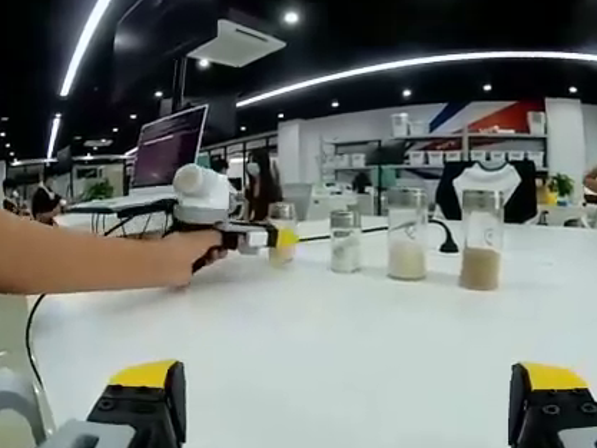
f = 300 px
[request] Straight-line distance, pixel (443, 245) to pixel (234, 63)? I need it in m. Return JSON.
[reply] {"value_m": 3.66}
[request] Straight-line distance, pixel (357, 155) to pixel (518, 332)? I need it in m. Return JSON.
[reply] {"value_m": 5.55}
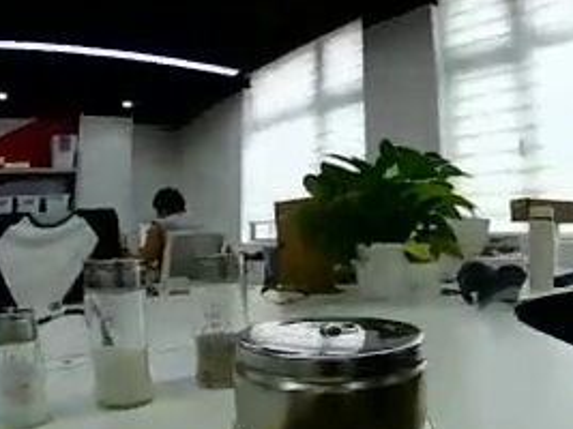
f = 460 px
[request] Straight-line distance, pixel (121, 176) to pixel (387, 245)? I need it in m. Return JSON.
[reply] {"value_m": 4.70}
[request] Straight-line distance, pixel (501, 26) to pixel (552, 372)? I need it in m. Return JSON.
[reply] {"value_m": 2.58}
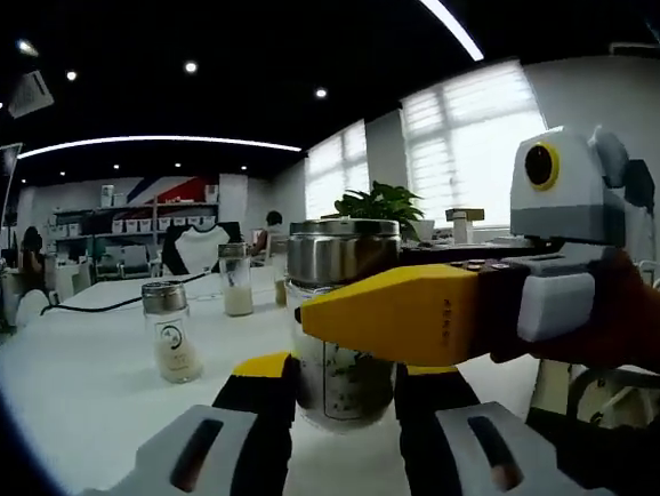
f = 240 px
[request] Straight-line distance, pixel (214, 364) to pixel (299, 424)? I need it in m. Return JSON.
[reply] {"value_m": 0.13}
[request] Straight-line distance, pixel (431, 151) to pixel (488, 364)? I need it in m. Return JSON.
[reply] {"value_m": 2.68}
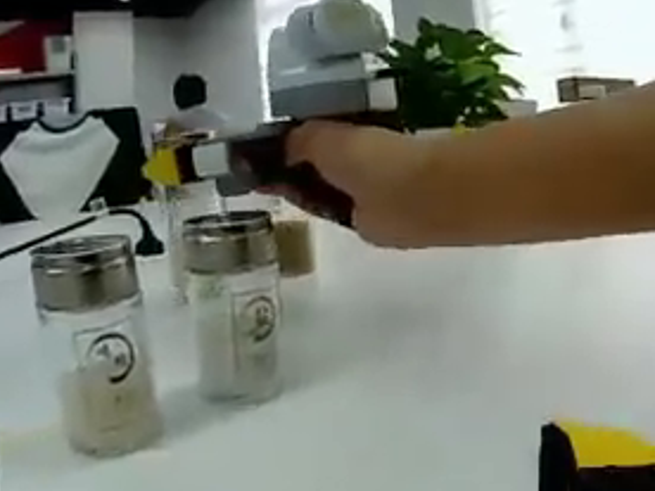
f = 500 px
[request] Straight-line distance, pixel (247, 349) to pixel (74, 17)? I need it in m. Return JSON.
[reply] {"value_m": 5.43}
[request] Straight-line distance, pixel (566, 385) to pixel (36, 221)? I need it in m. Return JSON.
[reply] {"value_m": 1.06}
